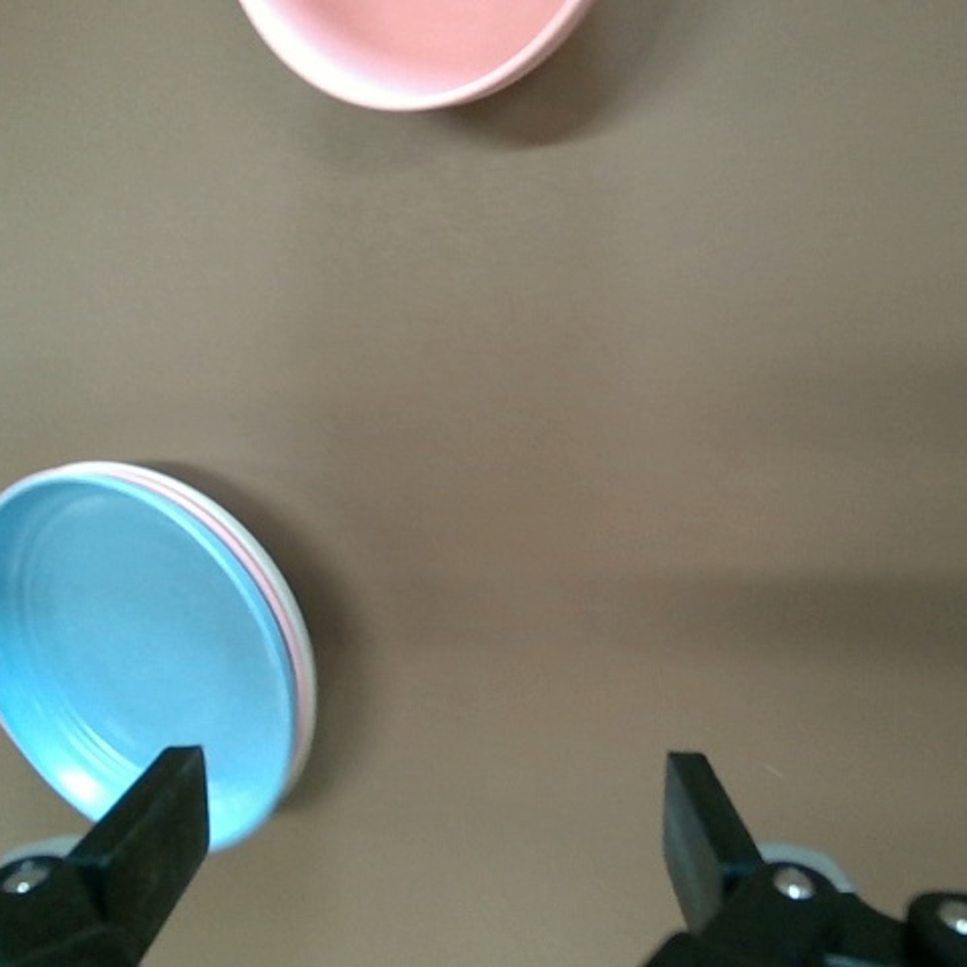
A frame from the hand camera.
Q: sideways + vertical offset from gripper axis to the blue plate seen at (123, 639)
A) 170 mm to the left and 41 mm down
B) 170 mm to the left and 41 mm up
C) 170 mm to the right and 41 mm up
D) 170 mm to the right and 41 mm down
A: A
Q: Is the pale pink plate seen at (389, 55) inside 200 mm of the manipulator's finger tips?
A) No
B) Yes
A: A
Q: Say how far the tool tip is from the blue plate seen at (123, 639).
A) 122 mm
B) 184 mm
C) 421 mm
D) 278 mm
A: D
